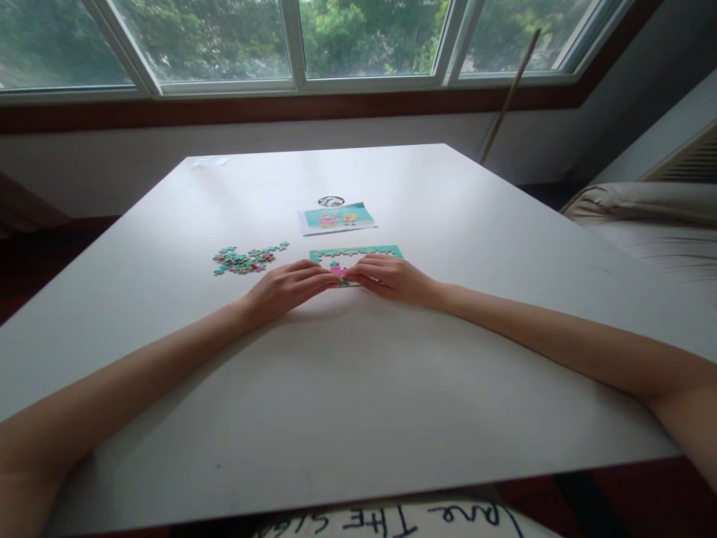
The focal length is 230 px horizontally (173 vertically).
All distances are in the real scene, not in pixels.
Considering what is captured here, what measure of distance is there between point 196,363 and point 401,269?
0.259 metres

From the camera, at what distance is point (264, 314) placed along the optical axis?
0.812 feet

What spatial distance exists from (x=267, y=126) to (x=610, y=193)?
1.812 metres

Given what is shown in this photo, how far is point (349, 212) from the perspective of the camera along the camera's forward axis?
1.574ft

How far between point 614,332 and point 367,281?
0.800 ft

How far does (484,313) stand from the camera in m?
0.270

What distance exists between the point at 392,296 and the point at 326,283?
0.082 meters

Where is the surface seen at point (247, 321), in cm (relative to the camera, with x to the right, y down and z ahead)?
(-12.0, 7.6, 24.1)

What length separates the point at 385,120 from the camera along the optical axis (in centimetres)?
133.5

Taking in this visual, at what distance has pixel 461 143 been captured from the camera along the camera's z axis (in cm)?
147.0

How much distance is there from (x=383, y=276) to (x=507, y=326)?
149mm

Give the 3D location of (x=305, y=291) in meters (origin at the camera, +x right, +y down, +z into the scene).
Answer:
(-0.061, 0.034, 0.257)

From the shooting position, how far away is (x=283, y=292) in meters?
0.243

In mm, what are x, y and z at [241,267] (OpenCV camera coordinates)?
(-185, -2, 349)

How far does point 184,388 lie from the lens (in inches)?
8.86

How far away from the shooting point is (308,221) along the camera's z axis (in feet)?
1.483

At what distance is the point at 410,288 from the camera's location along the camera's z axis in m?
0.277
